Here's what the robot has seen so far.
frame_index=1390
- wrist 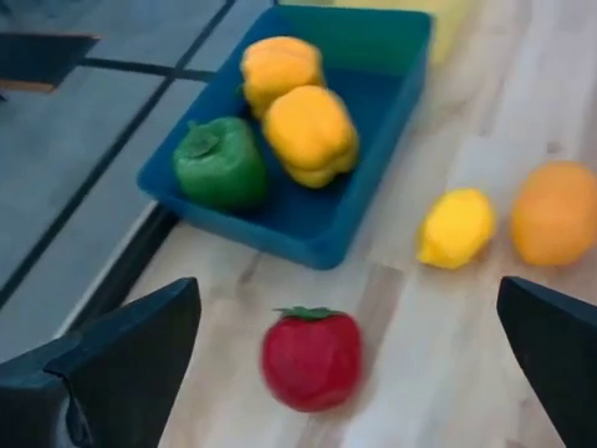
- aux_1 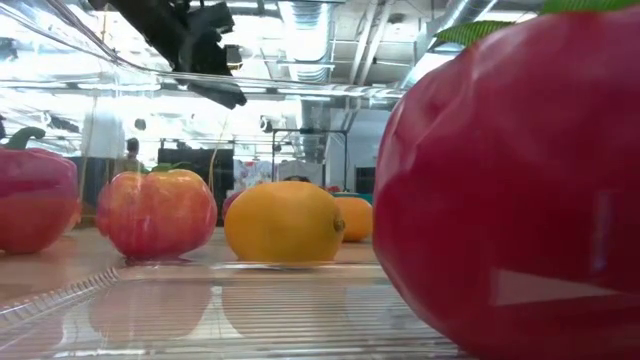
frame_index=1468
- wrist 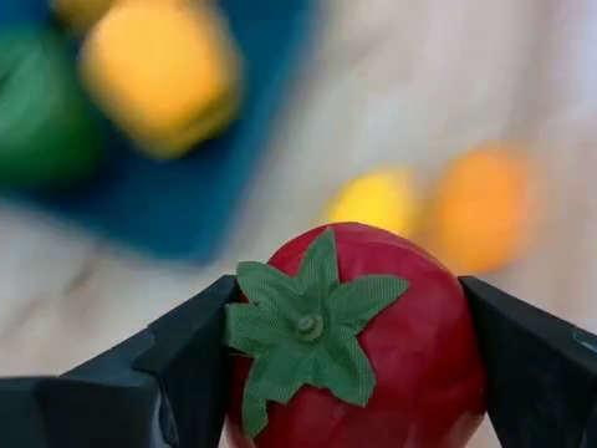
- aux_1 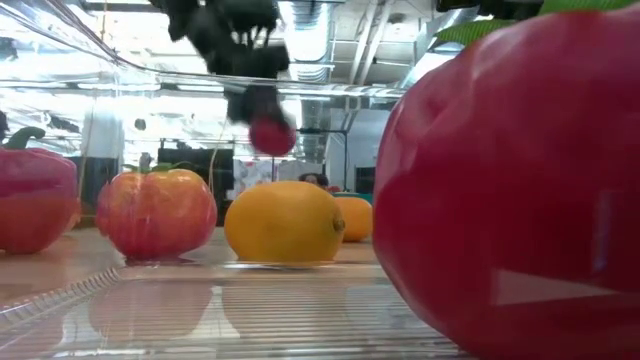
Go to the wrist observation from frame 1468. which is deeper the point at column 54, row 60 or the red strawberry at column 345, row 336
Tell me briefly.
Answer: I'd go with the point at column 54, row 60.
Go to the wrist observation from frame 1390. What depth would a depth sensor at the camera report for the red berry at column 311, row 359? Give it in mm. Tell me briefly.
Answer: Approximately 234 mm.
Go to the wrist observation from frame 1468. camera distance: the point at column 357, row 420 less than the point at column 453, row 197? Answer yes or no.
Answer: Yes
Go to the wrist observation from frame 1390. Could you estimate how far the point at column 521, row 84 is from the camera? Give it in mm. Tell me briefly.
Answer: Estimated at 377 mm.
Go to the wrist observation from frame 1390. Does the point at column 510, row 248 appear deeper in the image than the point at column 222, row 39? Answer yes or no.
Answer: No
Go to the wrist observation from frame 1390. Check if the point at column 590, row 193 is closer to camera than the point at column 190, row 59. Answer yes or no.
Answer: Yes
